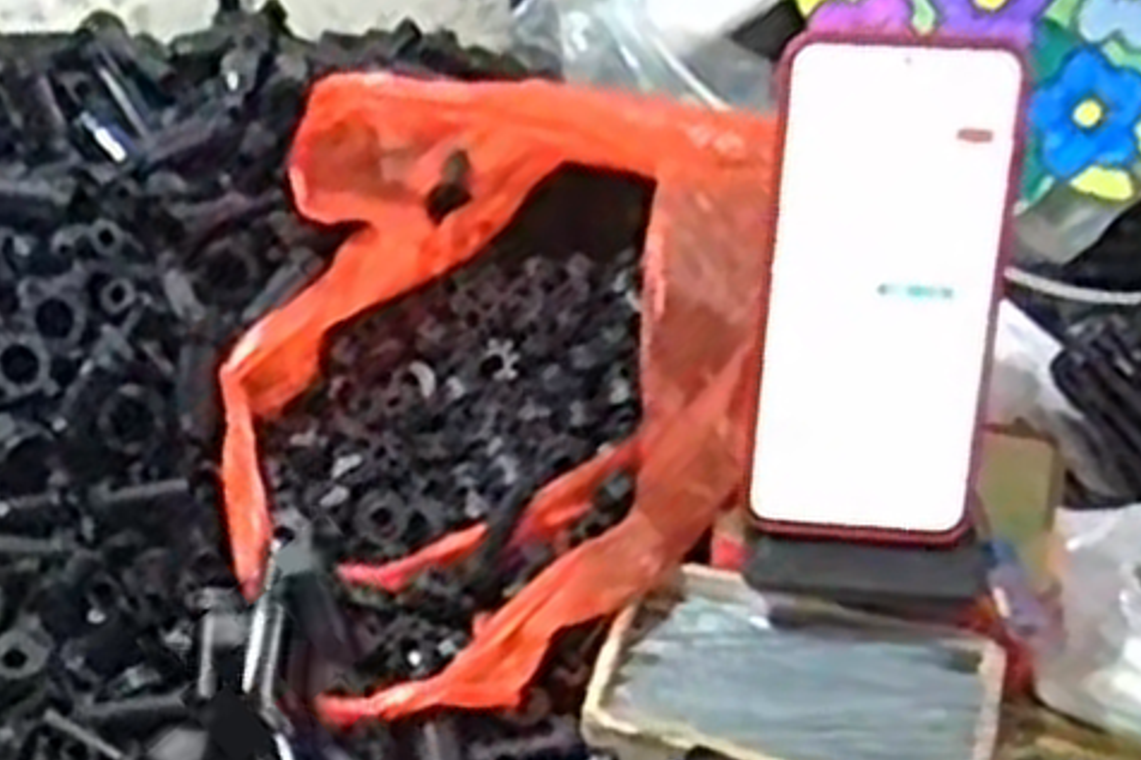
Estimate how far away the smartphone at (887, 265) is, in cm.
58.1
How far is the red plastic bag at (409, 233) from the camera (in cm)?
65.2
